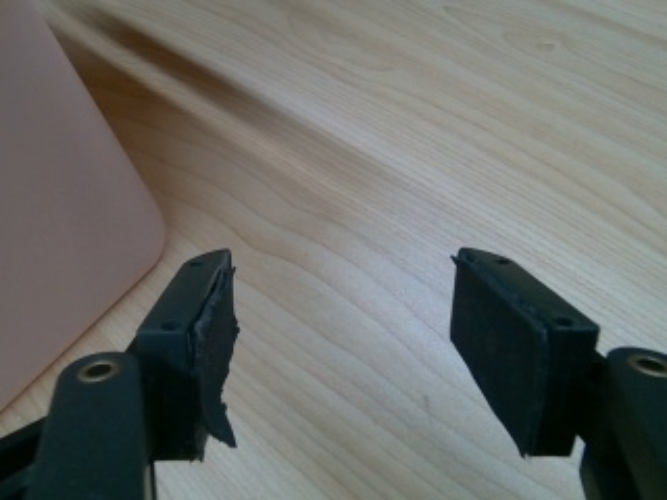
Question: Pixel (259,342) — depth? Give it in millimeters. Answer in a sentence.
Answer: The distance from the camera to pixel (259,342) is 177 millimeters.

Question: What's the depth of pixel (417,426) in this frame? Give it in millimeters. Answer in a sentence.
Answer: The distance between the lens and pixel (417,426) is 162 millimeters.

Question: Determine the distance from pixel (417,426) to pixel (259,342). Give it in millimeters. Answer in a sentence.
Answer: Pixel (417,426) and pixel (259,342) sit about 66 millimeters from each other.

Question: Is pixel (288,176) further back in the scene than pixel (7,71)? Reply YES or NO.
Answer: YES

